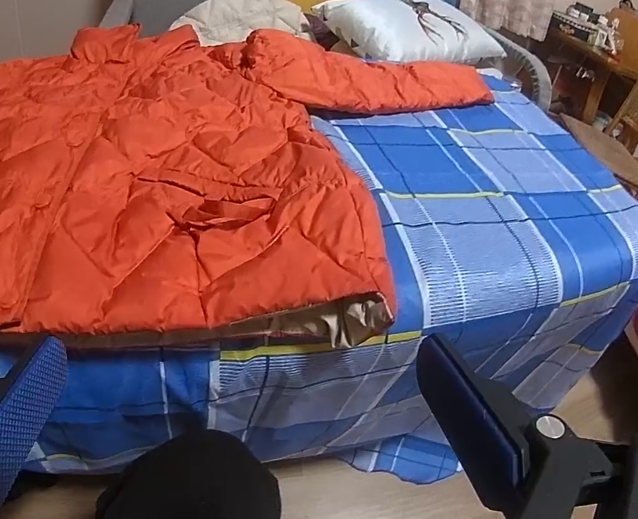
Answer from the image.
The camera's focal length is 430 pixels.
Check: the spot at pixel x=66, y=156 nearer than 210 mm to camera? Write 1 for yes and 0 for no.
0
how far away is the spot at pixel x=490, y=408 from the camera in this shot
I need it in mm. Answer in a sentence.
The spot at pixel x=490, y=408 sits 79 mm from the camera.
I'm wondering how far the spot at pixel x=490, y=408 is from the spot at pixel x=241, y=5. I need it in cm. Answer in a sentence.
The real-world distance between the spot at pixel x=241, y=5 and the spot at pixel x=490, y=408 is approximately 115.4 cm.
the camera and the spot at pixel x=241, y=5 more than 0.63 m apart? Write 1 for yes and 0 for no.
1
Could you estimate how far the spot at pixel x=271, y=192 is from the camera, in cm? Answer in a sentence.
Relative to the camera, the spot at pixel x=271, y=192 sits at a depth of 32.2 cm.
